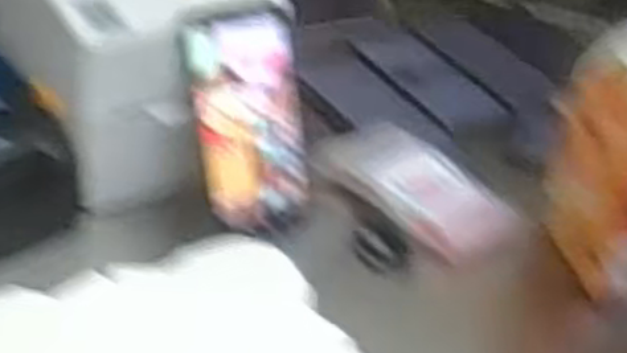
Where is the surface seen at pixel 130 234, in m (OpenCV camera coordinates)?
(-0.127, 0.040, 0.704)

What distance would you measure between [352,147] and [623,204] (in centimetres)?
23.5

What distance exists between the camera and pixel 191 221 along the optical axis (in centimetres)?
72.0

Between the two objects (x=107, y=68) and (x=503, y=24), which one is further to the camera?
(x=503, y=24)

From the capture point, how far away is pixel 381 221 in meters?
0.762

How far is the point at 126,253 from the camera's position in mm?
690

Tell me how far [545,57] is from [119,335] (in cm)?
54.2

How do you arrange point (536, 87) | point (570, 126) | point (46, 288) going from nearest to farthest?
point (46, 288) → point (570, 126) → point (536, 87)

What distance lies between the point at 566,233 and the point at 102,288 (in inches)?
12.52

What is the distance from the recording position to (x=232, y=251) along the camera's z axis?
2.308ft

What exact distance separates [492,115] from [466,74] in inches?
2.57

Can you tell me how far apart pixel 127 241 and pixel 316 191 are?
0.533 ft

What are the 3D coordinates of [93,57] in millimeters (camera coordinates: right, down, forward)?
(-142, -77, 657)

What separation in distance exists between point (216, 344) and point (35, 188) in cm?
16.5

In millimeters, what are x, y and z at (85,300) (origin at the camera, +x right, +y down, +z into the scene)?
(-147, 80, 653)

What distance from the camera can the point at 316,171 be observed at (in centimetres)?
80.3

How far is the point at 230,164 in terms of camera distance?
0.712 m

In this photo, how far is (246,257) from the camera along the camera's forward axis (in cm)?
69.9

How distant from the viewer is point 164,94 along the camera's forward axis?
69.8cm

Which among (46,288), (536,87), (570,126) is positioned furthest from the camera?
(536,87)

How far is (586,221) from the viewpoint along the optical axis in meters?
0.691

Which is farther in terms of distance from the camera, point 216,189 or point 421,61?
point 421,61

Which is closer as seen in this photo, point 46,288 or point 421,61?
point 46,288
